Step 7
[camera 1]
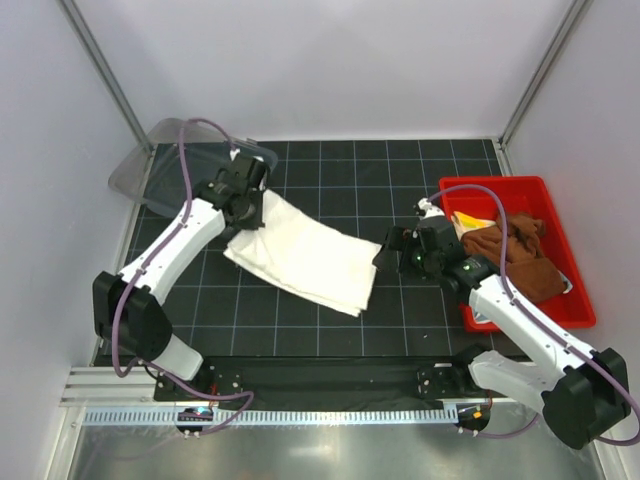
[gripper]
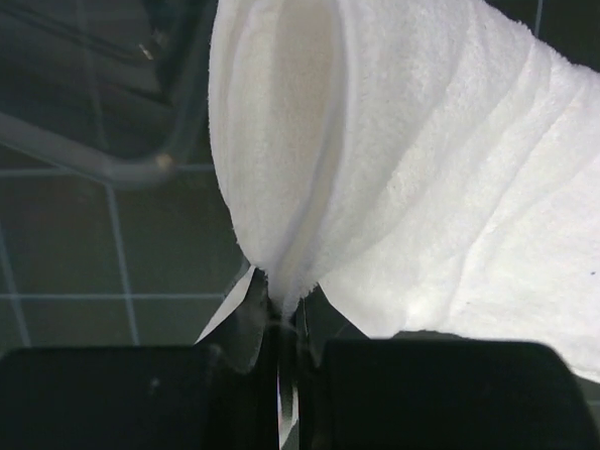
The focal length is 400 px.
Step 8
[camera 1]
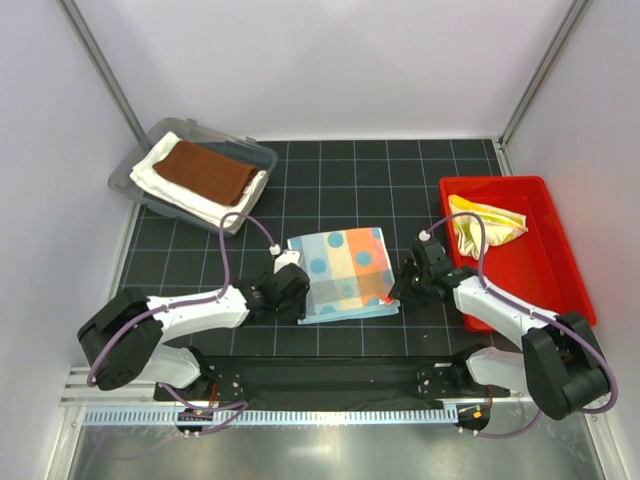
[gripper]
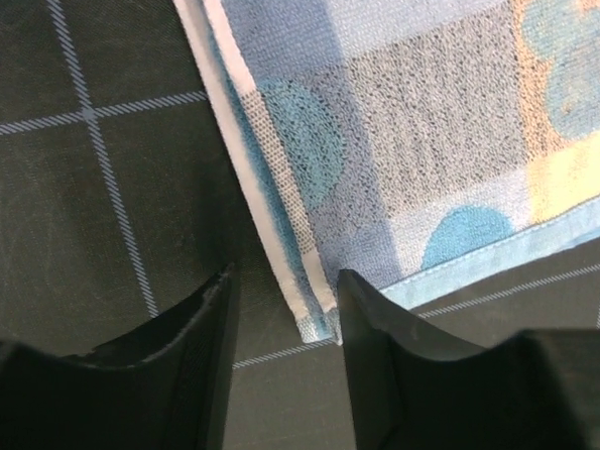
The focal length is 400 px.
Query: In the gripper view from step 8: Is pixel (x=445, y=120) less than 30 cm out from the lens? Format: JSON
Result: {"value": true}
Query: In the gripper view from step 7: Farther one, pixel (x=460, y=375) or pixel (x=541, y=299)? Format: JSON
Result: {"value": "pixel (x=541, y=299)"}
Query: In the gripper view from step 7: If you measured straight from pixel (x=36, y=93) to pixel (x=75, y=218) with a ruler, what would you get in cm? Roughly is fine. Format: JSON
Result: {"value_cm": 10}
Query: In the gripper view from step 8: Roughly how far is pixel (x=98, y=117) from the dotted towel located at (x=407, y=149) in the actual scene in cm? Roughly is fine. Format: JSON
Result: {"value_cm": 11}
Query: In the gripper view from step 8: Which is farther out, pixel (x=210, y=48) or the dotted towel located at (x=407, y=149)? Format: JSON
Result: {"value": "dotted towel located at (x=407, y=149)"}
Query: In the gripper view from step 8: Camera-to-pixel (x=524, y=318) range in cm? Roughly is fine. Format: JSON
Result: {"value_cm": 19}
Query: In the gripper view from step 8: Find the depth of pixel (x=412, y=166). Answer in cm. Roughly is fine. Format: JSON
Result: {"value_cm": 15}
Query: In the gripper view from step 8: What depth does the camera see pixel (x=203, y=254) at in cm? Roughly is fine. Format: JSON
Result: {"value_cm": 15}
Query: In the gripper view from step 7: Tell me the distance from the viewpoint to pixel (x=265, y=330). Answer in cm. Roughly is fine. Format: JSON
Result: {"value_cm": 9}
